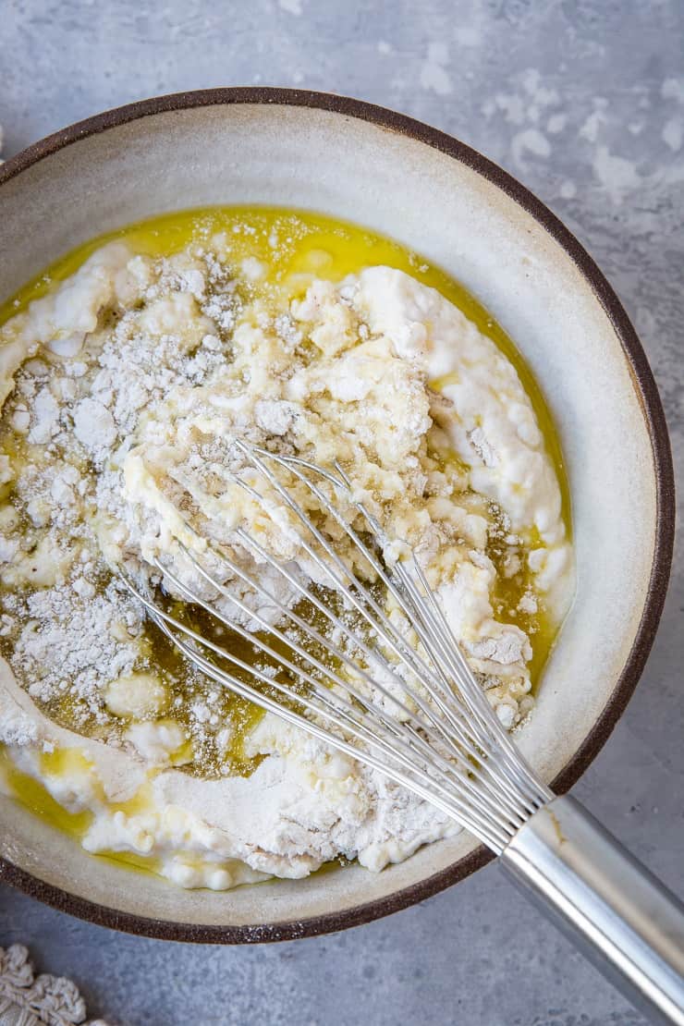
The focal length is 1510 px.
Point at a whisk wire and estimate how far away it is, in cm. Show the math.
Pixel: (381, 661)
Edges: (177, 482), (522, 821)
Apparent size = √((522 - 177)² + (821 - 482)²) = 484 px
True size ≈ 13.5 cm
Distance = focal length · true size / apparent size = 1510 · 13.5 / 484 = 42.1 cm
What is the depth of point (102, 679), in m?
0.441
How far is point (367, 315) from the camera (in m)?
0.449
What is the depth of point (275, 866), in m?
0.434
